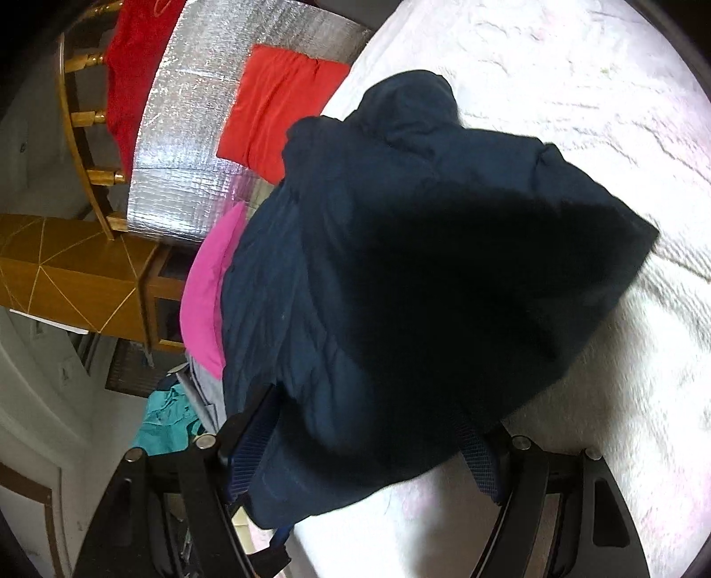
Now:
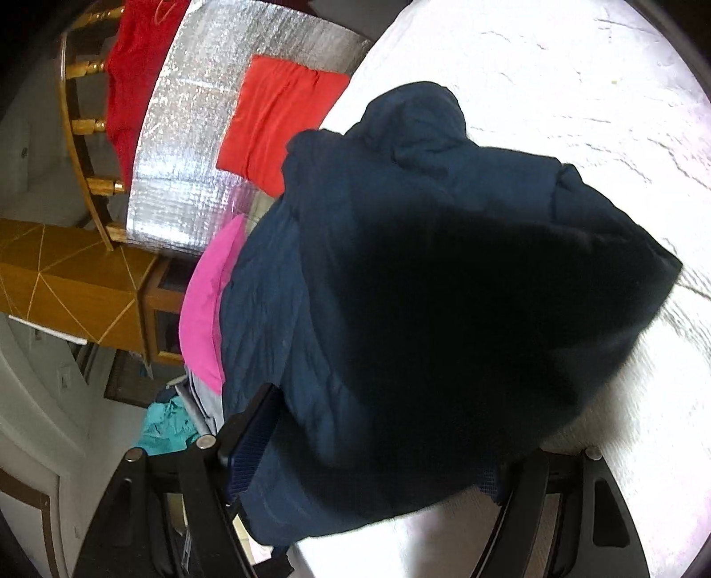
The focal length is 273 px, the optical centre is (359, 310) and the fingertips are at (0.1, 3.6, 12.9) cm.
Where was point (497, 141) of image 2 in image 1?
[487, 125]
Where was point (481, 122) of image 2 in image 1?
[475, 109]
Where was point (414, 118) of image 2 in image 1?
[405, 103]
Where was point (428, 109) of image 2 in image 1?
[419, 95]
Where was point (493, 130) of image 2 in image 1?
[486, 117]
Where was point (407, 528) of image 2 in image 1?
[406, 517]
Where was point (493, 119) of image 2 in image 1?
[486, 106]
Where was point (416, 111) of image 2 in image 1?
[407, 97]
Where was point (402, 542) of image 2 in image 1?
[400, 535]
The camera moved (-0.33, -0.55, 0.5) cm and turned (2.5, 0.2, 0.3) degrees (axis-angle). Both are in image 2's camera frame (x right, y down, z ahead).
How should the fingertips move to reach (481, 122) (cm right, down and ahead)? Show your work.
Match in image 1: (475, 109)
Lens distortion: large, but it mostly cancels out here
Without the rotation = (475, 109) rotated by (-2.5, -0.2, -0.3) degrees = (469, 127)
Shift in x = 469 - 481 = -12 px
Pixels from centre = 469 - 359 = 110 px
Depth = (focal length × move right - pixels from centre × move ahead) / shift = (273 × (-0.33) - 110 × 0.5) / (-12) = (-90.09 - 55) / (-12) = -145.09 / (-12) = 12.1 cm
Right of the camera ≈ 7.3 cm
Down from the camera ≈ -11.1 cm
Offset = (right, down, depth) - fingertips = (7.3, -11.1, 12.1) - (0.1, 3.6, 12.9) = (7.2, -14.7, -0.8) cm
Would the fingertips close on that exact spot? no
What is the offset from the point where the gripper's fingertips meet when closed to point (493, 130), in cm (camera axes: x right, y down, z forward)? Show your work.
Match in image 1: (486, 117)
Lens distortion: large, but it mostly cancels out here
Without the rotation = (486, 117) rotated by (-2.5, -0.2, -0.3) degrees = (480, 134)
Shift in x = 480 - 493 = -13 px
Pixels from centre = 480 - 359 = 121 px
Depth = (focal length × move right - pixels from centre × move ahead) / shift = (273 × (-0.33) - 121 × 0.5) / (-13) = (-90.09 - 60.5) / (-13) = -150.59 / (-13) = 11.6 cm
Right of the camera ≈ 7.6 cm
Down from the camera ≈ -10.2 cm
Offset = (right, down, depth) - fingertips = (7.6, -10.2, 11.6) - (0.1, 3.6, 12.9) = (7.5, -13.8, -1.3) cm
Would the fingertips close on that exact spot? no
